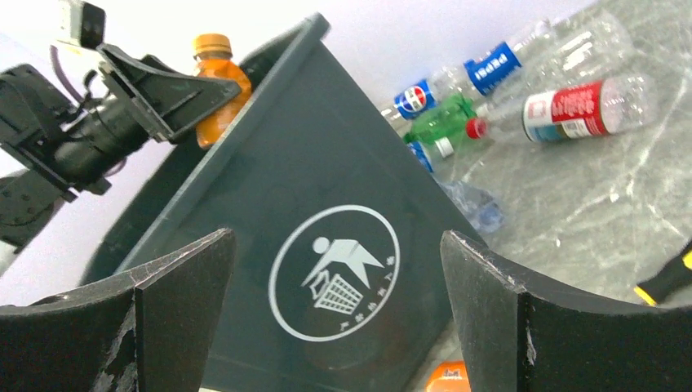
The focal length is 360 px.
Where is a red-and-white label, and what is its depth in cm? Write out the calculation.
Position in the image: (561, 110)
Edge pixels: (561, 90), (567, 138)
Span in the image = sqrt((567 - 561)**2 + (138 - 90)**2) = 48 px
Actual span ~ 5.9 cm
Distance = focal length * actual span / span in the image = 360 * 5.9 / 48 = 44.2 cm
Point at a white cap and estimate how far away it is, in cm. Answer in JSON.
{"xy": [443, 144], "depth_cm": 59.7}
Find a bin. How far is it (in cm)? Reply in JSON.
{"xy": [311, 180], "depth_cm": 28.0}
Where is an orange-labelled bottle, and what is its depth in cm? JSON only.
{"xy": [454, 376], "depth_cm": 33.6}
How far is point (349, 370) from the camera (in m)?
0.353
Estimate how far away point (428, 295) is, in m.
0.390
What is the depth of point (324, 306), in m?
0.315
